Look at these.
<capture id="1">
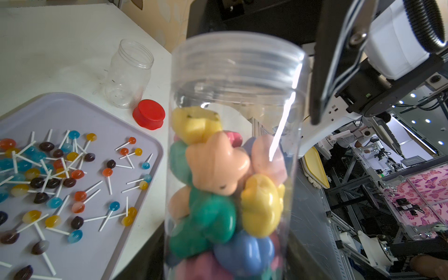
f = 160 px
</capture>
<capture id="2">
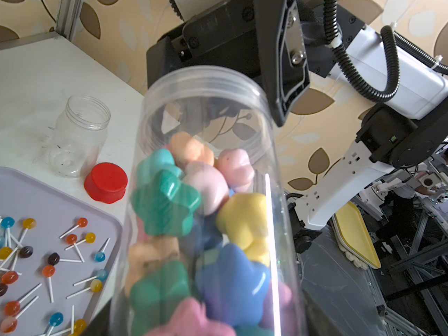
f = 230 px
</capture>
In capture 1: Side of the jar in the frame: left.
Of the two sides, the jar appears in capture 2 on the left.
